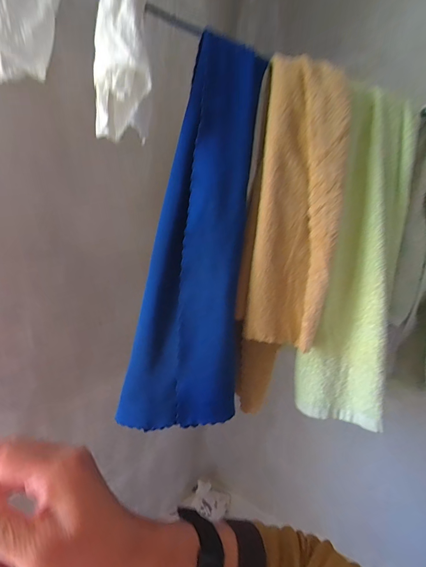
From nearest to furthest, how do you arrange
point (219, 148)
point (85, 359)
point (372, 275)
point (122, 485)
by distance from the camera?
point (219, 148) < point (372, 275) < point (85, 359) < point (122, 485)

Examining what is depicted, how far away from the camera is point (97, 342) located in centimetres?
53.2

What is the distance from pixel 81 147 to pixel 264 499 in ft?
3.273

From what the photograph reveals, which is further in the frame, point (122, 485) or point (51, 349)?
point (122, 485)

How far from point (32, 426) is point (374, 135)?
58.3cm

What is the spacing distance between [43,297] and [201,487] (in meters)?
0.758

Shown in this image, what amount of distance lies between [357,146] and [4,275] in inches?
17.64

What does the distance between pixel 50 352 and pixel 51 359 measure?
0.46 inches

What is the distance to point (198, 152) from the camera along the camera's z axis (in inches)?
11.83

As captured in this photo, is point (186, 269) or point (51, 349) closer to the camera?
point (186, 269)

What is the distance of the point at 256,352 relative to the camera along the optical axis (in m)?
0.391

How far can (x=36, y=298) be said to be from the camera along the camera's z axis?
421 mm

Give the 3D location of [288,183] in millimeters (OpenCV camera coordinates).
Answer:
(80, -106, 326)

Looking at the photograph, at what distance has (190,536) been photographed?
0.833 feet

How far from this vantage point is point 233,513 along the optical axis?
3.055 feet

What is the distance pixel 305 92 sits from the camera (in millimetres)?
316

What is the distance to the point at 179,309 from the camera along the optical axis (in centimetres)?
31.8

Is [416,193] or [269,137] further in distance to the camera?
[416,193]

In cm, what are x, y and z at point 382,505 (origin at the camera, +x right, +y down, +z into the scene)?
(41.1, 53.7, 74.2)

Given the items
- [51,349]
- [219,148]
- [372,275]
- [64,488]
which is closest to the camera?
[64,488]

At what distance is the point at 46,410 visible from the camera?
1.505 feet

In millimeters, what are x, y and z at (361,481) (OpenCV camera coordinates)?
(372, 496, 767)

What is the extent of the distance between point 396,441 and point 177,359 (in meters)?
0.671
